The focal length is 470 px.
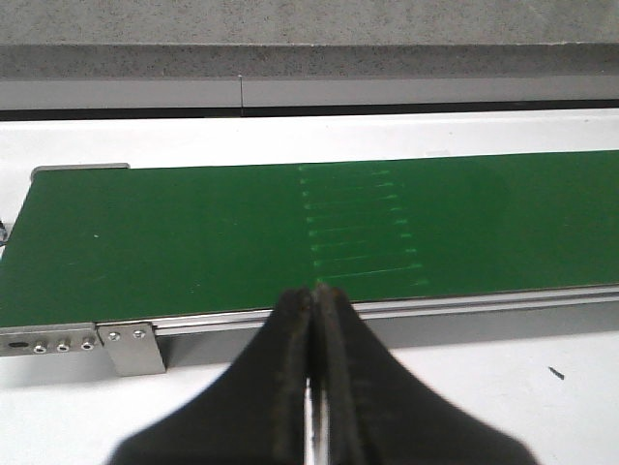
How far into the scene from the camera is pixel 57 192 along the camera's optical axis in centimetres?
38.6

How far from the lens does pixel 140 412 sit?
0.337 m

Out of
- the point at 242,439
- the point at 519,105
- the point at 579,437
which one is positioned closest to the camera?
the point at 242,439

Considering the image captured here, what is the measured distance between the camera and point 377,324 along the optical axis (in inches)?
15.64

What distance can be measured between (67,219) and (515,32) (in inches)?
20.56

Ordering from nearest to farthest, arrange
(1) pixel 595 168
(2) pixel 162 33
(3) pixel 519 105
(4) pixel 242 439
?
(4) pixel 242 439
(1) pixel 595 168
(2) pixel 162 33
(3) pixel 519 105

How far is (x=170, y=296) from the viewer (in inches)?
12.77

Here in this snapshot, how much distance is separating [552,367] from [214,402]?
1.251ft

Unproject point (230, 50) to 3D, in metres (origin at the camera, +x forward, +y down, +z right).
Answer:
(0.516, -0.173, -0.086)

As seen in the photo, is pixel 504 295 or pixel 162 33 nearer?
pixel 504 295

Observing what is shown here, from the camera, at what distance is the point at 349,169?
425mm

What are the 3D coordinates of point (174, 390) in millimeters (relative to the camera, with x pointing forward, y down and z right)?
(349, 131, -99)

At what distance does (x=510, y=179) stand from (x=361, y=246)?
6.36 inches

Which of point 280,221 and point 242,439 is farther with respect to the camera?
point 280,221

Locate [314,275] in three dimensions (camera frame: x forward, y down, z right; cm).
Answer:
(34.3, 4.7, 0.3)

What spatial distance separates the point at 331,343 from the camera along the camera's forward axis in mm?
89

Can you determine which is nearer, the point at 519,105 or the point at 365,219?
the point at 365,219

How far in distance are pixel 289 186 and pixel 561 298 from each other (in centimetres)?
22.7

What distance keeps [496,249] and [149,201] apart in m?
0.278

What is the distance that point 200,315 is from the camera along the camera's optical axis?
1.038 ft

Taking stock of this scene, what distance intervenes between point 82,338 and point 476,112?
51.9cm

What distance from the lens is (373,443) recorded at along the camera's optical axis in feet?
0.202

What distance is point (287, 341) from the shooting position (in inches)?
3.51
